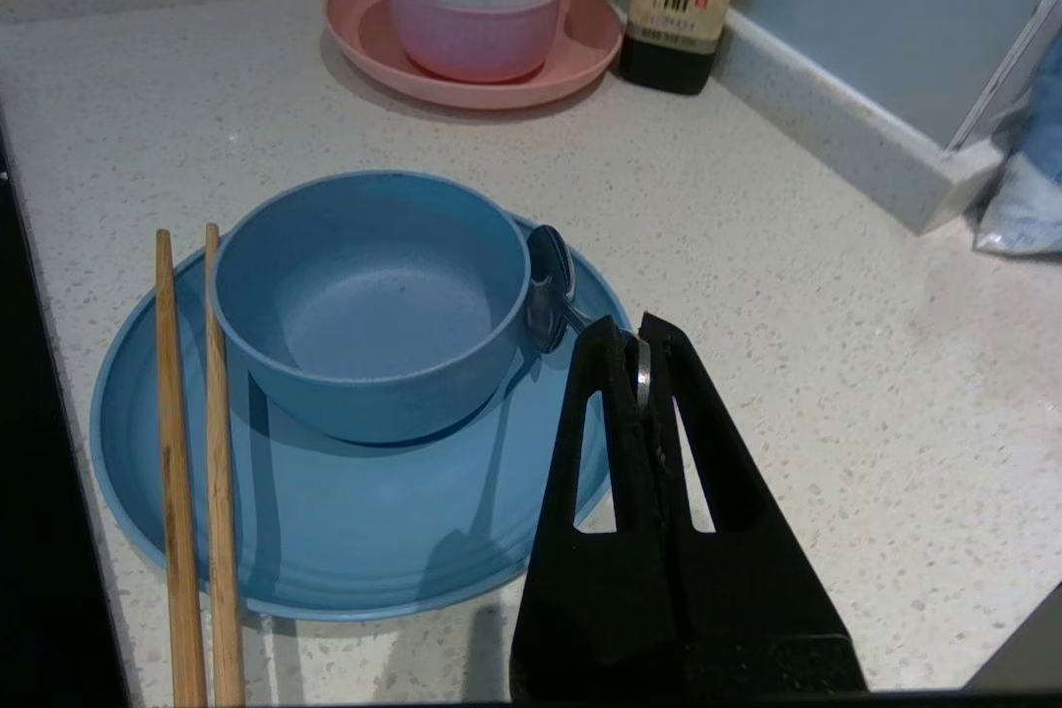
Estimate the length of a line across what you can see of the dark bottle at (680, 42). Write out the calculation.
Physical span ≈ 5.8 cm
Edge pixels: (625, 31), (716, 49)
Span in the image = √((716 − 625)² + (49 − 31)²) = 93 px
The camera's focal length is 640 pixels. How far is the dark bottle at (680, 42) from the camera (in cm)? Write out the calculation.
Depth = focal length × physical span ÷ span in the image = 640 × 5.8 ÷ 93 = 39.9 cm
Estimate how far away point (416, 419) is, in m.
0.22
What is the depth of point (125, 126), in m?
0.35
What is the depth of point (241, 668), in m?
0.18
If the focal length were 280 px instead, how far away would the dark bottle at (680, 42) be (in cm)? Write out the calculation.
Depth = focal length × physical span ÷ span in the image = 280 × 5.8 ÷ 93 = 17.5 cm
